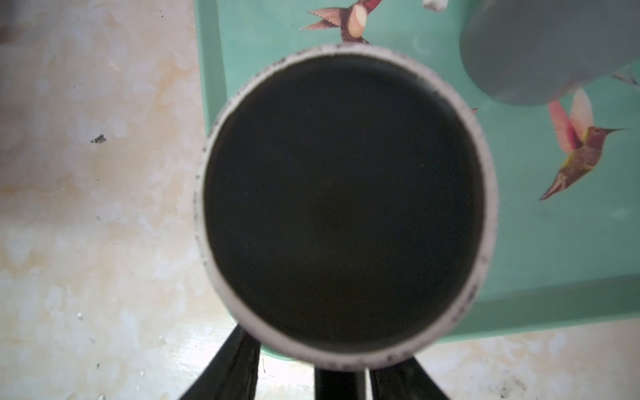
which one is more distant the spot at pixel (251, 382) or the spot at pixel (118, 35)

The spot at pixel (118, 35)

In this picture, how far from the camera is the spot at pixel (559, 138) (centimeters)?

14.5 centimeters

Please verify whether the lens is less than 12 centimeters from the spot at pixel (456, 15). Reply YES or NO.

NO

